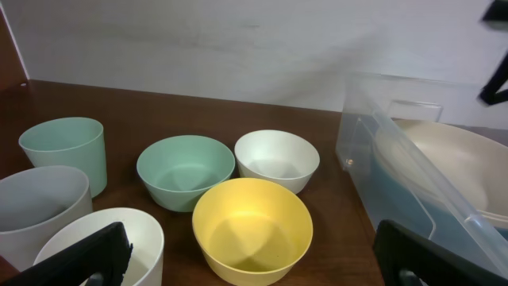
Query: Given the fingertips' 58 cm straight-line range, does the mint cup located at (x=62, y=142) lie out of range? (yes/no)
Result: No.
Query: Which horizontal direction, as seen in the wrist camera image, should the white cup located at (x=44, y=193) be moved so it's aligned with the gripper?
Result: Right.
Query: Consider the mint cup located at (x=62, y=142). Is the yellow bowl located at (x=251, y=217) to its right or its left in the image?
Result: Right.
Query: Is the yellow bowl located at (x=251, y=217) down or up from the mint cup located at (x=62, y=142), going by the image?
Result: Down.
